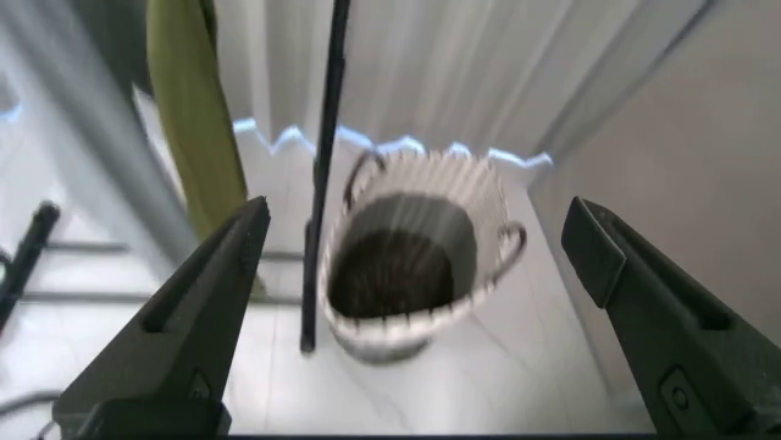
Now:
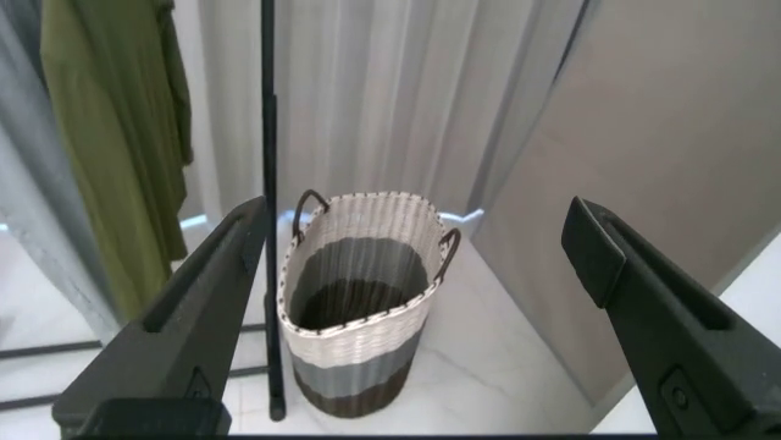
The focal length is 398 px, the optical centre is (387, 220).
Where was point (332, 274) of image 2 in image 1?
[378, 226]
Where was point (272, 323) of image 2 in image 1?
[311, 258]
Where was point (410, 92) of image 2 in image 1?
[504, 18]
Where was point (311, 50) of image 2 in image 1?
out of view
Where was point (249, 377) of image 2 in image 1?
[285, 308]
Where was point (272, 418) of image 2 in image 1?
[302, 351]
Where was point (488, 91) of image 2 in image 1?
[599, 26]
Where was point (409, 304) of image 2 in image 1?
[454, 312]
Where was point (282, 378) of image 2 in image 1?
[315, 318]
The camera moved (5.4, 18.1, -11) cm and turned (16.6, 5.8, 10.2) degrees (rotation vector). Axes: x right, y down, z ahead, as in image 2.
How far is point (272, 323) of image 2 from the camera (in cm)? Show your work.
Match in image 1: (311, 258)
Lens distortion: small
Corrected for the turn = (311, 258) rotated by (-16.6, -5.8, -10.2) degrees = (280, 402)
Shift in y = 402 - 323 = 79 px
Pixels from centre = 402 - 220 = 182 px
Depth = (focal length · move down - pixels from centre · move ahead) / shift = (398 · 18.1 - 182 · (-11)) / 79 = (7203.8 - (-2002)) / 79 = 9205.8 / 79 = 116.5 cm
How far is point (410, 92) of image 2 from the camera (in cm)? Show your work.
Match in image 1: (504, 18)
Lens distortion: small
Corrected for the turn = (504, 18) rotated by (-16.6, -5.8, -10.2) degrees = (429, 138)
Shift in y = 138 - 92 = 46 px
Pixels from centre = 138 - 220 = -82 px
Depth = (focal length · move down - pixels from centre · move ahead) / shift = (398 · 18.1 - (-82) · (-11)) / 46 = (7203.8 - 902) / 46 = 6301.8 / 46 = 137.0 cm
